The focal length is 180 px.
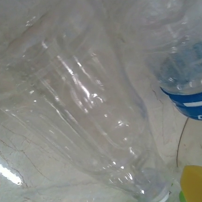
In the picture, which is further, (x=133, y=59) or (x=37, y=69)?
(x=133, y=59)

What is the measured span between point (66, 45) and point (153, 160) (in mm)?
184

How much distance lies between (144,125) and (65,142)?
0.307 feet

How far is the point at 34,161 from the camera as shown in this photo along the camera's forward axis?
0.14 m

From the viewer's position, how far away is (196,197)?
3.34 inches

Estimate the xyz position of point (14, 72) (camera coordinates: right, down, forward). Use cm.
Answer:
(-5.5, -1.9, 11.4)

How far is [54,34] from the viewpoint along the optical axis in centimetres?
12.0

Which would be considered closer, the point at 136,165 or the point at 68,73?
the point at 68,73

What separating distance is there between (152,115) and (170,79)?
0.05 metres

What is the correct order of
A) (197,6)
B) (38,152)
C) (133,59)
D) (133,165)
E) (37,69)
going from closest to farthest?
1. (37,69)
2. (38,152)
3. (133,59)
4. (197,6)
5. (133,165)

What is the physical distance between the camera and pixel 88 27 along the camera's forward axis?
132 mm

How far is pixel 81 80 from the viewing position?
0.468ft

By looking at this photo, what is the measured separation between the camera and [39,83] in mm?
125

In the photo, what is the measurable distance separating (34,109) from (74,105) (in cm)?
3.2

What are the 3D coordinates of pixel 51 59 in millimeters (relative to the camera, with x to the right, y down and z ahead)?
(-34, -28, 124)

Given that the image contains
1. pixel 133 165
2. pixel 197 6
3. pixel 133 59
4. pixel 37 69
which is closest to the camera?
pixel 37 69

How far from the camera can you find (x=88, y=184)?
0.19 meters

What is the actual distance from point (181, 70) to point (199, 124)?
104 mm

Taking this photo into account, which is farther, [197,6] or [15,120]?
[197,6]

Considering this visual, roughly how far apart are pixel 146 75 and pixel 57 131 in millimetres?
98

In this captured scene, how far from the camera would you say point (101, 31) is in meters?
0.14

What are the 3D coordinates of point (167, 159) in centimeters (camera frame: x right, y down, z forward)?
(9.2, 8.1, 25.6)

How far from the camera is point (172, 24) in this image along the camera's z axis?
17.6cm
